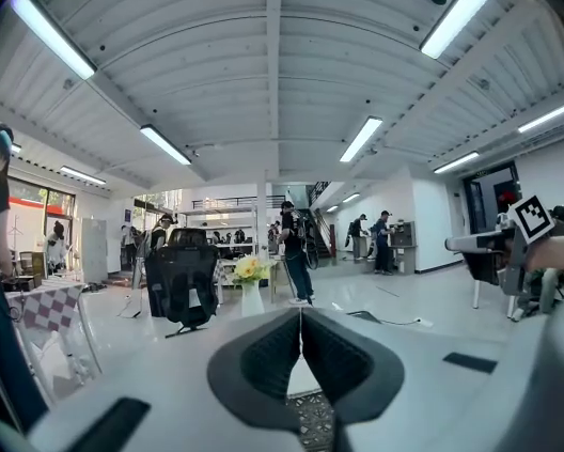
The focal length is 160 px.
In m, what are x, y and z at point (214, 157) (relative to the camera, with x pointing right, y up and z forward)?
(-1.466, 1.457, 3.221)

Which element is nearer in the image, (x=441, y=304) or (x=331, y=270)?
(x=441, y=304)

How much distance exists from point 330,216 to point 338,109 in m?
3.45

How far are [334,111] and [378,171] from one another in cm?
280.0

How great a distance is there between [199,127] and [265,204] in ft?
7.30

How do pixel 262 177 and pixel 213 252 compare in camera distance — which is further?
pixel 262 177

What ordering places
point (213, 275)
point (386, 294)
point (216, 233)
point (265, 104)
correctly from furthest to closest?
point (216, 233), point (386, 294), point (265, 104), point (213, 275)

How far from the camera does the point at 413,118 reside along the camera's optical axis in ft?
5.56

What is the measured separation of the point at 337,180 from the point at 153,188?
5.18m

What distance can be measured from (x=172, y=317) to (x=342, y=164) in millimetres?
4288

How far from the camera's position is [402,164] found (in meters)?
3.45

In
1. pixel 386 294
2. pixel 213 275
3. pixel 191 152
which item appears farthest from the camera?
pixel 191 152

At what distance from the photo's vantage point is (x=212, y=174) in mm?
4009

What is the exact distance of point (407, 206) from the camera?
11.322ft

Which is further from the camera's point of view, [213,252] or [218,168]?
[218,168]

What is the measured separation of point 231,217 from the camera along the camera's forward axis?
404.9cm

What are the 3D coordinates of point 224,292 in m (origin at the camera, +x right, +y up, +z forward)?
(-1.252, -1.419, 3.271)

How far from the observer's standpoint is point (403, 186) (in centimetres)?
355.1

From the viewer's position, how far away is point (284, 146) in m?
3.04

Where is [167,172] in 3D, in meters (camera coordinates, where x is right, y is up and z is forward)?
(-2.890, 1.332, 3.545)

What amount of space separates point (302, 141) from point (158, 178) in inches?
151.94

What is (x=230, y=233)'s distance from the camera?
384.9 centimetres

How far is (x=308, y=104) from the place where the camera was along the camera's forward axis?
1.93 metres
